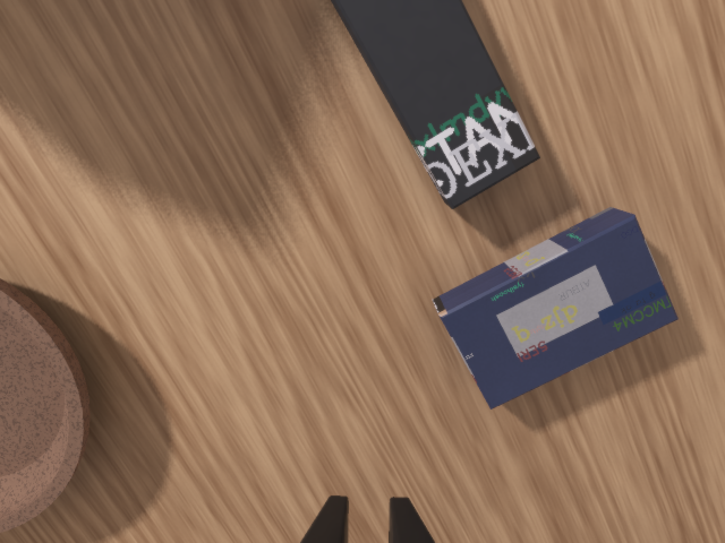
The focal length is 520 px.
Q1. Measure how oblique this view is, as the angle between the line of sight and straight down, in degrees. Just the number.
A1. 16

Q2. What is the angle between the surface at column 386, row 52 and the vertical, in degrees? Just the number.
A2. 90

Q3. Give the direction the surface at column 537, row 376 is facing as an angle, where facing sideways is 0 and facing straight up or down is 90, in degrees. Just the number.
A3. 90

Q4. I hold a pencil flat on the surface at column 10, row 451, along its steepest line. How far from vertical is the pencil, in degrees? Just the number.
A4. 90

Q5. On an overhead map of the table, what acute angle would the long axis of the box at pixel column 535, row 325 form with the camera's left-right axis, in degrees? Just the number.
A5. 29

